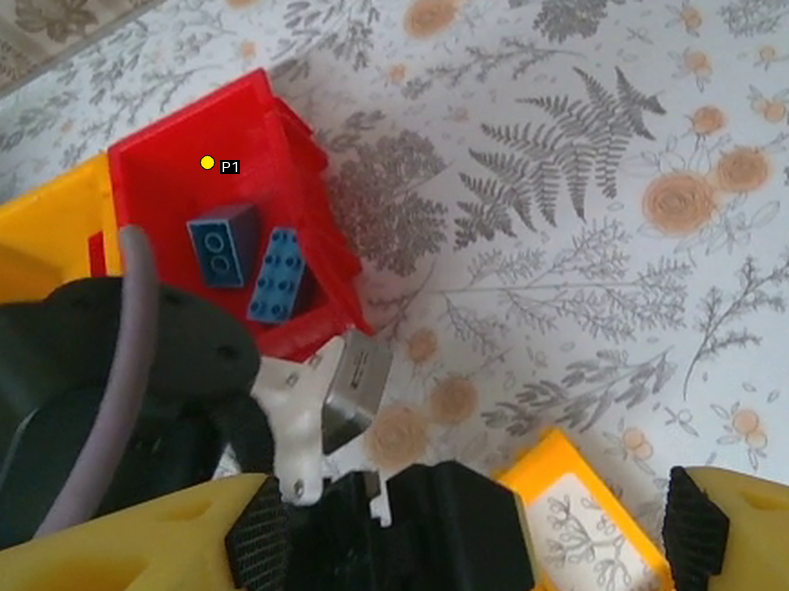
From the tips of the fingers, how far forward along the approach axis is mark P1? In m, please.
~0.40 meters
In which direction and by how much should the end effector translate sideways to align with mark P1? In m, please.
0.18 meters to the left
